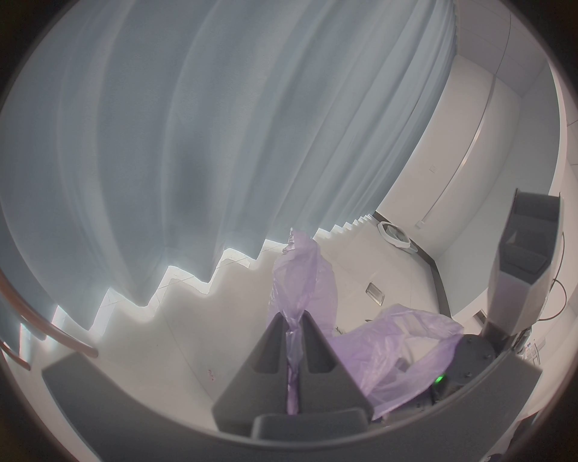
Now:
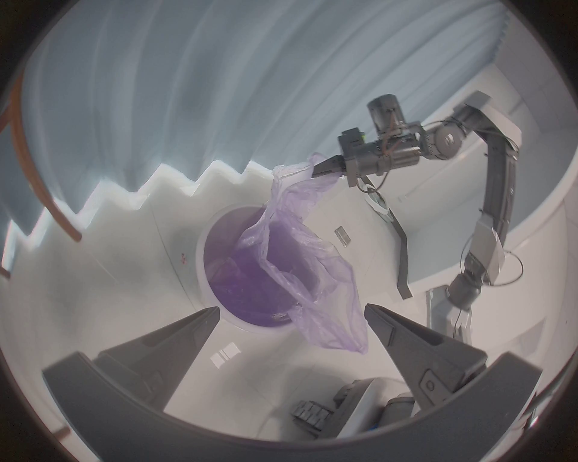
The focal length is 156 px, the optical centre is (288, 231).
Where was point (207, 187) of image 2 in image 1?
[223, 282]
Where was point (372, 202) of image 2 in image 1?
[391, 239]
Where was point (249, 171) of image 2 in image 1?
[266, 250]
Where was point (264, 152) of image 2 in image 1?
[276, 229]
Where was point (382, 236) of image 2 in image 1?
[411, 273]
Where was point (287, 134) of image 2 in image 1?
[296, 207]
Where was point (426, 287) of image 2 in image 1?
[470, 313]
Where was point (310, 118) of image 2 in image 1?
[317, 184]
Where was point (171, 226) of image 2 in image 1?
[191, 338]
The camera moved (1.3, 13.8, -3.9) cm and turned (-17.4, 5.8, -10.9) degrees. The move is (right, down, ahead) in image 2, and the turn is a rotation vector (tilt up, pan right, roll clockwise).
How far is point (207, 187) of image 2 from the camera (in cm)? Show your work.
Same point in image 1: (223, 282)
Lens distortion: too large to triangulate
Depth ≈ 53.2 cm
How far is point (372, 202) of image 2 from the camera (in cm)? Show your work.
Same point in image 1: (391, 239)
Lens distortion: too large to triangulate
Depth ≈ 153.6 cm
